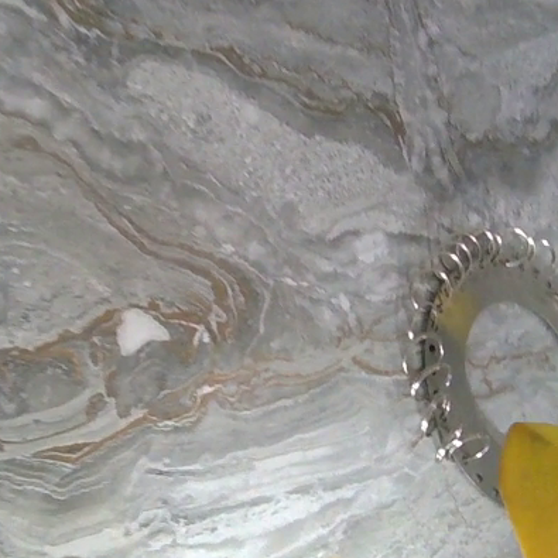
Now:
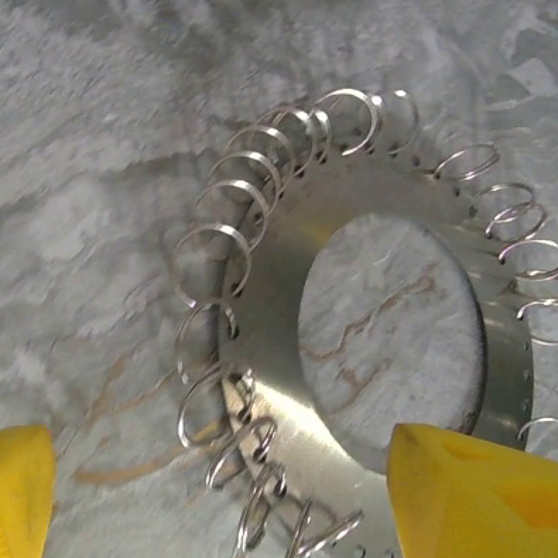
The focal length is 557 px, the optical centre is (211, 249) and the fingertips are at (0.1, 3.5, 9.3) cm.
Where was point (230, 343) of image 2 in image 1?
[432, 332]
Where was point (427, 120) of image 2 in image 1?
out of view
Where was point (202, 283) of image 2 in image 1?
[422, 299]
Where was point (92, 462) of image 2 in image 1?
[360, 357]
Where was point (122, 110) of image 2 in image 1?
[400, 207]
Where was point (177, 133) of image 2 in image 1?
[423, 226]
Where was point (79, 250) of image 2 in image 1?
[372, 261]
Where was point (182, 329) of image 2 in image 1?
[410, 317]
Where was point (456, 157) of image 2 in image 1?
out of view
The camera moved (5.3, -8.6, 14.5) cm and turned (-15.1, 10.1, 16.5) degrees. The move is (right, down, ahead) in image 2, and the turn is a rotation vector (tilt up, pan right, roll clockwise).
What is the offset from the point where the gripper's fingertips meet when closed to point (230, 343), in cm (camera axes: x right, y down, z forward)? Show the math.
Same point in image 1: (432, 332)
Lens distortion: small
Without the rotation = (432, 332) rotated by (15.1, -10.1, -16.5) degrees = (320, 136)
Shift in y = 136 − 343 = -207 px
Pixels from centre = 136 − 249 = -113 px
Depth = (focal length × move down − pixels from centre × move ahead) / shift = (557 × (-8.6) − (-113) × 14.5) / (-207) = (-4790.2 − (-1638.5)) / (-207) = -3151.7 / (-207) = 15.2 cm
Right of the camera = (x − centre x) × depth / focal length = (230 − 211) × 15.2 / 557 = 0.5 cm
Down from the camera = (y − centre y) × depth / focal length = (343 − 249) × 15.2 / 557 = 2.6 cm
Offset = (right, down, depth) − fingertips = (0.5, 2.6, 15.2) − (0.1, 3.5, 9.3) = (0.4, -0.9, 5.9) cm
Is that point where the fingertips would close? no
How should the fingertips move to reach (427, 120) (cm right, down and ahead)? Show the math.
Same point in image 1: out of view, so can't triangulate
Estimated depth ≈ 21.4 cm
Right of the camera = (x − centre x) × depth / focal length = (427 − 211) × 21.4 / 557 = 8.3 cm
Down from the camera = (y − centre y) × depth / focal length = (120 − 249) × 21.4 / 557 = -5.0 cm
Offset = (right, down, depth) − fingertips = (8.3, -5.0, 21.4) − (0.1, 3.5, 9.3) = (8.2, -8.5, 12.1) cm
Is that point where the fingertips would close? no
